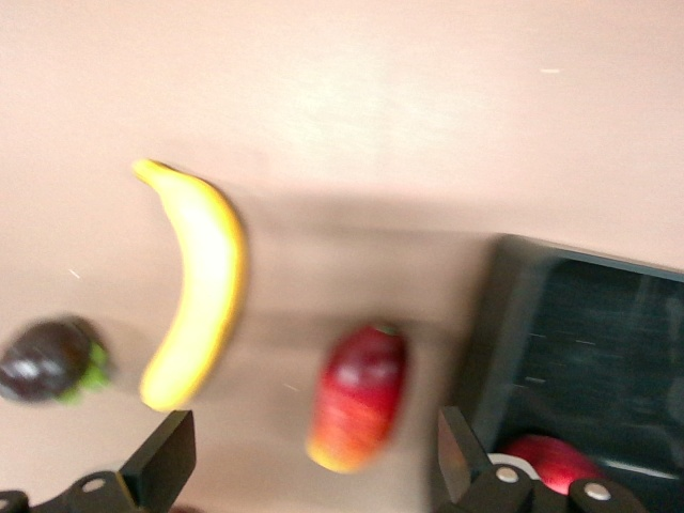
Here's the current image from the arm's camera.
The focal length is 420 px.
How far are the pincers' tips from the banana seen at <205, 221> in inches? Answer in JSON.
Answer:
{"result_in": 6.6}
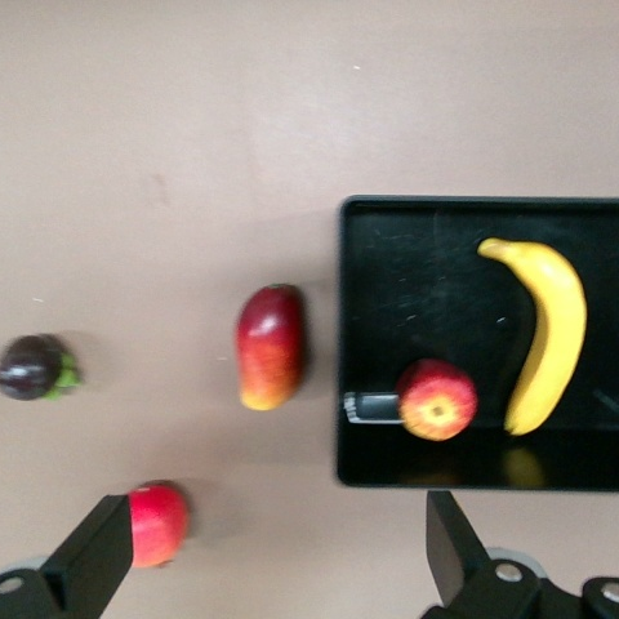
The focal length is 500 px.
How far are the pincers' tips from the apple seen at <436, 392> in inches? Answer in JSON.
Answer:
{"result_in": 11.8}
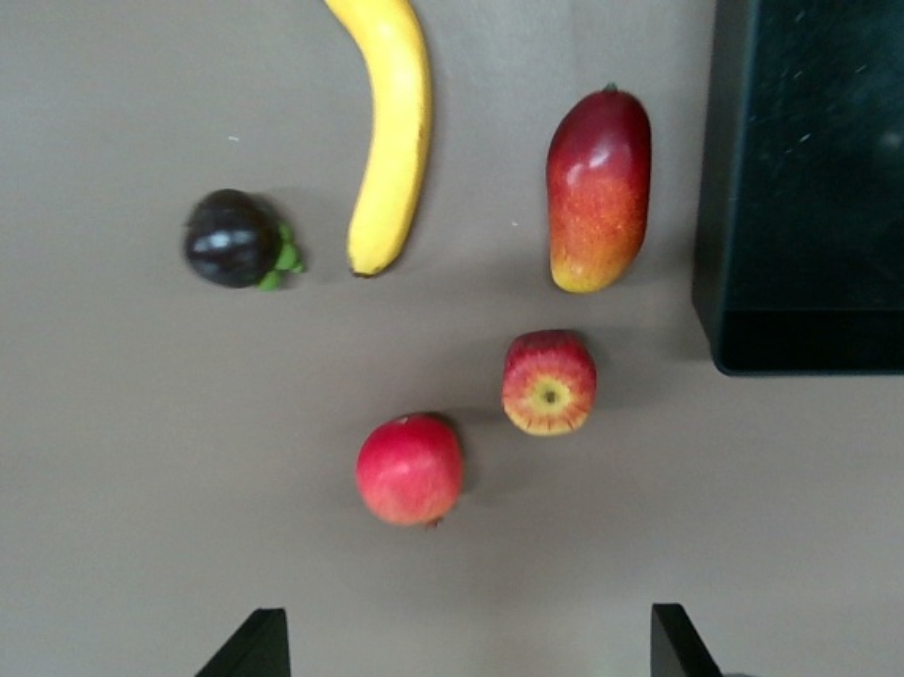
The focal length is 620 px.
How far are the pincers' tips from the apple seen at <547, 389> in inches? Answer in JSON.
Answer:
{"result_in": 9.6}
